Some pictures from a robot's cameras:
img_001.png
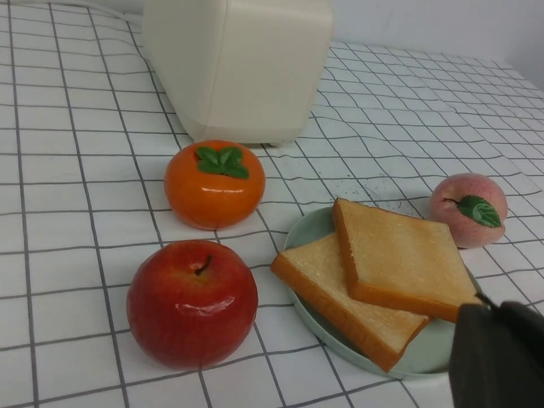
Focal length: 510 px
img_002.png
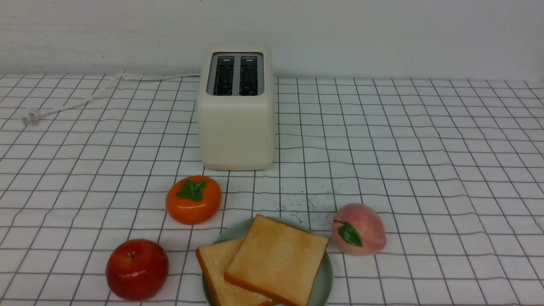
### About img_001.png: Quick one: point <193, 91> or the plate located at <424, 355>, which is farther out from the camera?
point <193, 91>

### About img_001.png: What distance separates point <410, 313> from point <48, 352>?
0.252 metres

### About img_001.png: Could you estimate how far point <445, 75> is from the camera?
0.943 metres

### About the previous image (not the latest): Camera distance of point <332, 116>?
0.681 metres

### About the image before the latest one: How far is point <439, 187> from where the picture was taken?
0.520 metres

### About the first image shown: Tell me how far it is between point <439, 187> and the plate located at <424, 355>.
0.192 metres

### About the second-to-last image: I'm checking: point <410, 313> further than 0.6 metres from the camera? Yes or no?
no

